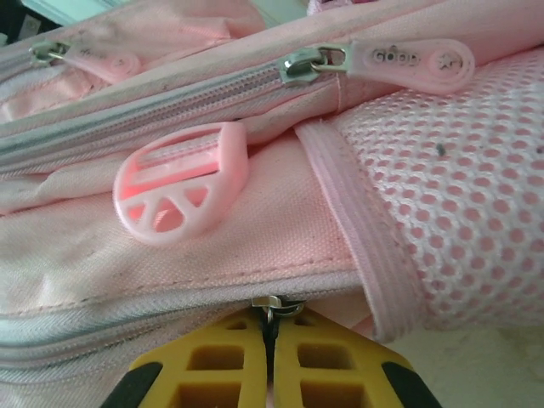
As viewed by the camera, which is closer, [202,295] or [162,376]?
[162,376]

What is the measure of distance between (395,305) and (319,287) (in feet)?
0.054

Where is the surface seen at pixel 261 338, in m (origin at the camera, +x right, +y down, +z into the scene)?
(-0.003, 0.030, 0.072)

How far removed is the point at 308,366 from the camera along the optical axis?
0.072 meters

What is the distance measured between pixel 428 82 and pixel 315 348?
73 millimetres

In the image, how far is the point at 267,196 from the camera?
84 mm

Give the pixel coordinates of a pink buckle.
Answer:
(179, 182)

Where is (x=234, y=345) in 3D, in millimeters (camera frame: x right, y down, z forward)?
(-8, 31, 71)

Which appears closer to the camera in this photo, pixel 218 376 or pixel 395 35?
pixel 218 376

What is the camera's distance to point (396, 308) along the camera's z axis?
0.232 ft

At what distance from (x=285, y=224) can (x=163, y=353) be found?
0.038 meters

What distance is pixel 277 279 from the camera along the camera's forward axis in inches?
3.00

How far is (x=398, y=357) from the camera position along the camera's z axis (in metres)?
0.065

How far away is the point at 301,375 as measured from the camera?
0.059 metres

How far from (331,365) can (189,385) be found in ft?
0.102

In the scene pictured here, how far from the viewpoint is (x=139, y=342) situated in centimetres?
8.3

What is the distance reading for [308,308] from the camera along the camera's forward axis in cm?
8.7
